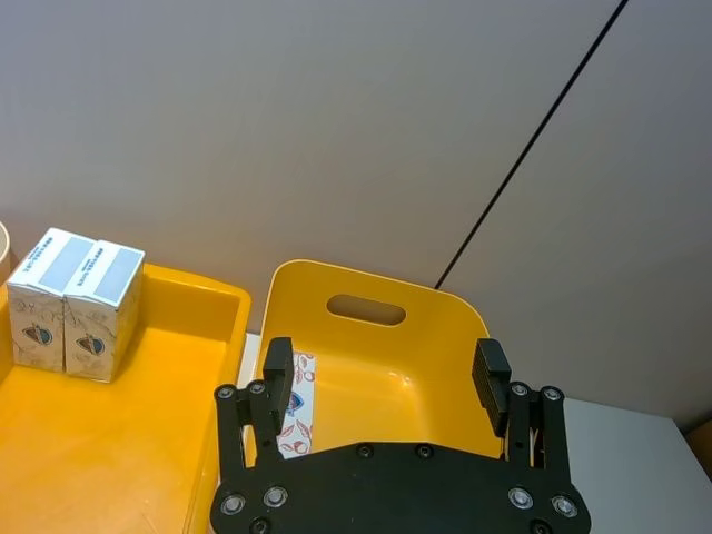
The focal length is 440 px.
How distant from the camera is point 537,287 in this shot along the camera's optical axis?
0.425 m

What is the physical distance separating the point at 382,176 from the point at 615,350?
354 millimetres

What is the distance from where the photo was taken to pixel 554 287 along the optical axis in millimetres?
425

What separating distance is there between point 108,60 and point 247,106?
90mm

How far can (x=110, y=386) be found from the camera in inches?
14.20

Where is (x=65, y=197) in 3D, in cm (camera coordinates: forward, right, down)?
(34.7, -23.5, -5.6)

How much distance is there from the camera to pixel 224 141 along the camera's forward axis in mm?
319

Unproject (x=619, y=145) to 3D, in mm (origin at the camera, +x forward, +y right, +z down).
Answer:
(327, 197, -92)

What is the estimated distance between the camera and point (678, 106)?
307mm

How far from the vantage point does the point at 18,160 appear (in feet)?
1.070

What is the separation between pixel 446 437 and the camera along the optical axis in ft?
1.371

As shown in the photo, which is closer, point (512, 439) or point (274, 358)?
point (512, 439)

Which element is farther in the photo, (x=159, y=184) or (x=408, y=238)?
(x=408, y=238)

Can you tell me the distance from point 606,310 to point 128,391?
1.511 ft

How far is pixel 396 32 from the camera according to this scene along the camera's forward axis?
0.899ft

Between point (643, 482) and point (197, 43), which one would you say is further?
point (643, 482)

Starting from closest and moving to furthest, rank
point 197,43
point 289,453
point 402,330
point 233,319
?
point 197,43 < point 289,453 < point 233,319 < point 402,330

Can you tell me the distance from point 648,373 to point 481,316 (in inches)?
9.70

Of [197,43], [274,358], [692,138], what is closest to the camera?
[274,358]

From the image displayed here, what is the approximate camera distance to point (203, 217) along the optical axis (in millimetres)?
363

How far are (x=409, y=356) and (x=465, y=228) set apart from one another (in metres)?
0.164

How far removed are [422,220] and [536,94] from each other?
128mm

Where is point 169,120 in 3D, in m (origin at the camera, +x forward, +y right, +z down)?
(0.308, -0.133, -0.104)
